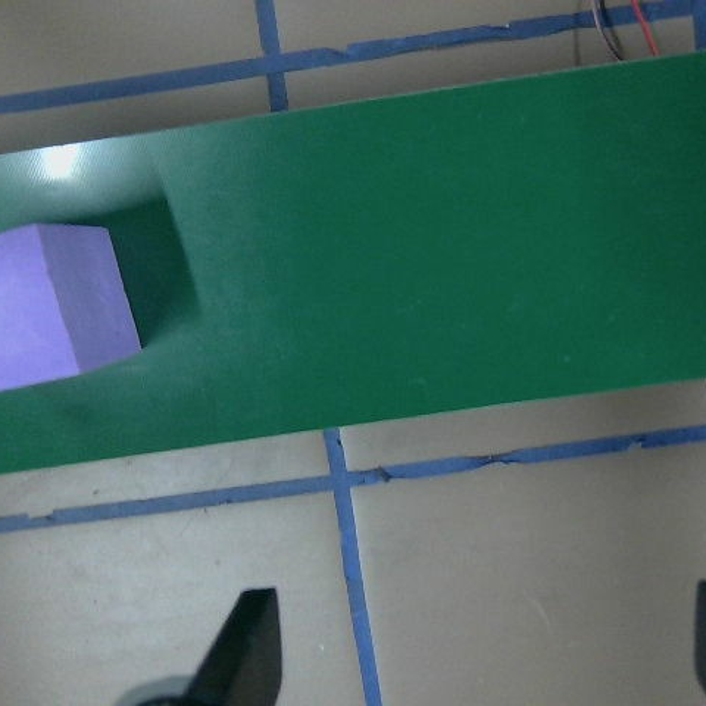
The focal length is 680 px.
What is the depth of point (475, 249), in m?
0.32
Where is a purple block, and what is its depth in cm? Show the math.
Location: (44, 315)
Edges: (19, 229), (51, 380)
Span in pixels = √((51 − 19)² + (380 − 229)²) = 154 px
Actual span ≈ 6.2 cm
Distance from the camera = focal length × actual span / span in pixels = 680 × 6.2 / 154 = 27.4 cm
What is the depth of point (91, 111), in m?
0.38
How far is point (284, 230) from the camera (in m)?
0.32
